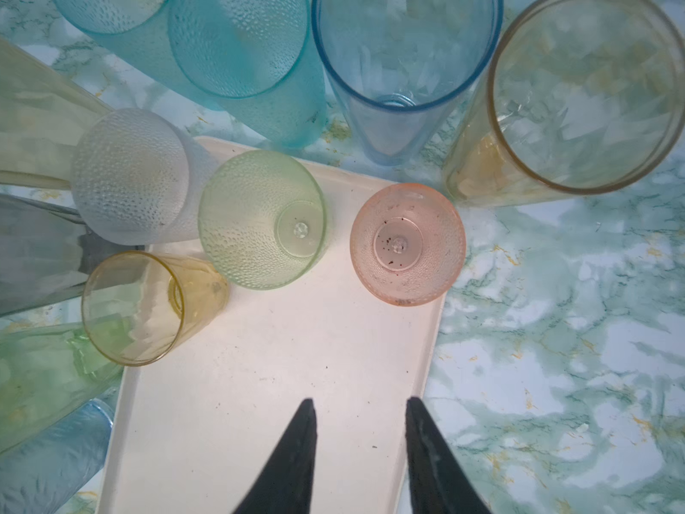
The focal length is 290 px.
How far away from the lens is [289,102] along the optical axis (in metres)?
0.173

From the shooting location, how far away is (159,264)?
0.674 feet

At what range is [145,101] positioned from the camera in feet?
0.938

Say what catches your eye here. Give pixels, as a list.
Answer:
- whitish frosted glass (130, 174)
- green frosted glass (260, 217)
- pink glass (408, 244)
- short amber glass (134, 306)
- tall yellow glass (588, 93)

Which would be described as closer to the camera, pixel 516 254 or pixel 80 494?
pixel 516 254

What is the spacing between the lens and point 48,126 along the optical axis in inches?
7.07

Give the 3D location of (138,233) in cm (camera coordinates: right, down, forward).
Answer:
(-12.1, -1.3, 18.0)

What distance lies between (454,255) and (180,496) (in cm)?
33.0

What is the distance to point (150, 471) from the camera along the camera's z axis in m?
0.292

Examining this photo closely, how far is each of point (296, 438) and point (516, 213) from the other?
0.836ft

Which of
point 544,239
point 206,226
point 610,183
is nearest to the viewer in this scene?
point 610,183

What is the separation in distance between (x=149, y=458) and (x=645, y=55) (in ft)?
1.477

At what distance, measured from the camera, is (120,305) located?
225 millimetres

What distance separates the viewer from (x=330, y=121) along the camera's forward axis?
0.874 feet

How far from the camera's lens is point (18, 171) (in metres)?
0.181

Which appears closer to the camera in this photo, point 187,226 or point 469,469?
point 187,226

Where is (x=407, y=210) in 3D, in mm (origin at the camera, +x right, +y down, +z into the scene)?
(58, -39, 248)

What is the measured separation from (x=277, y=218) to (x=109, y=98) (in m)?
0.255
